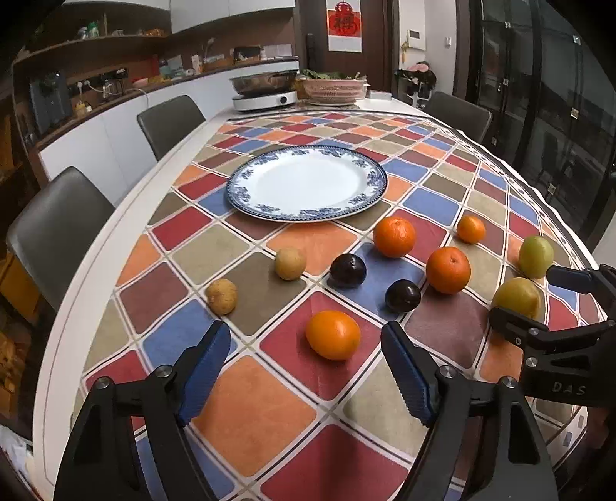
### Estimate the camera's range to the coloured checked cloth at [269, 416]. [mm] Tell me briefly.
126 mm.

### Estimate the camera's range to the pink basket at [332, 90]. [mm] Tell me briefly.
640 mm.

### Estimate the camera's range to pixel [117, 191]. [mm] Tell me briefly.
782 mm.

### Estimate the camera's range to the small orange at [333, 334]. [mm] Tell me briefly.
140 mm.

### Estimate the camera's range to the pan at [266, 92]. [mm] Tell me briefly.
666 mm.

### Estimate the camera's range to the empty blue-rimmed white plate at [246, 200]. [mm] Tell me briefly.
270 mm.

